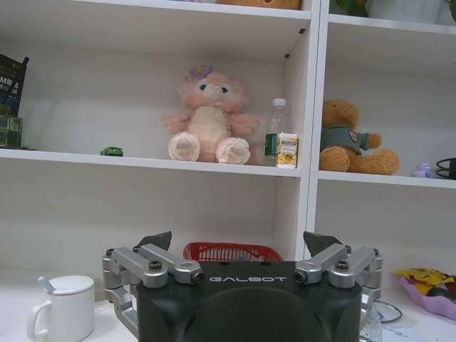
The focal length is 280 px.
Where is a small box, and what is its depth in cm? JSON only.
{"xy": [287, 140], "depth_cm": 63.6}
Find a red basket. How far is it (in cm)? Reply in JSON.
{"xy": [197, 251], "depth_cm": 81.1}
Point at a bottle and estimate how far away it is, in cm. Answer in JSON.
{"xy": [278, 124], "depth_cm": 70.5}
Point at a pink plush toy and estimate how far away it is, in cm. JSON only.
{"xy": [214, 97], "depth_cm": 71.2}
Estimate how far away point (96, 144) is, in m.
0.828
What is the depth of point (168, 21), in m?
0.645
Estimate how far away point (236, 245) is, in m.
0.827
